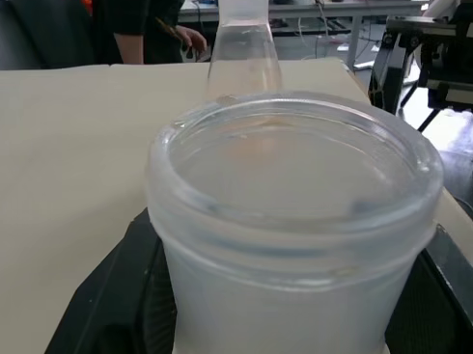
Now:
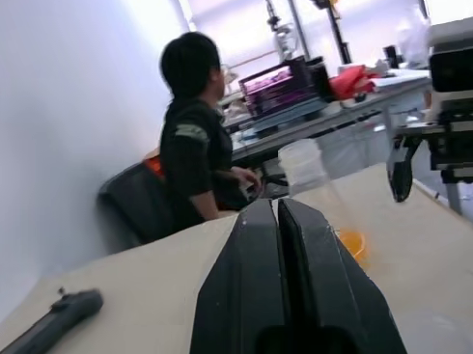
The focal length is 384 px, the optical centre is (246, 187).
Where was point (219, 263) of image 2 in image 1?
on the gripper
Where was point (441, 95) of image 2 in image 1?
moved
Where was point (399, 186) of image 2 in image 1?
moved
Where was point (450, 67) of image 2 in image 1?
out of view
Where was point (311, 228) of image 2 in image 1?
on the gripper
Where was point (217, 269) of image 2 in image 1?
on the gripper
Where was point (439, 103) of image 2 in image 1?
moved
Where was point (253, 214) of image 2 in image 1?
on the gripper
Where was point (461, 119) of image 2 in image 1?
moved
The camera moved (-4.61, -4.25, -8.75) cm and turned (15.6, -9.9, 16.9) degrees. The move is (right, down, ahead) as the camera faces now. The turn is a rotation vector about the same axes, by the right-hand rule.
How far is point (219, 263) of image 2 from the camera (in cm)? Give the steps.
Match in image 1: it moves with the camera, so can't triangulate
Estimated depth: about 7.3 cm
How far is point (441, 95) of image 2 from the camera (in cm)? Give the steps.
Match in image 1: it moved, so can't triangulate
Estimated depth: about 28.6 cm
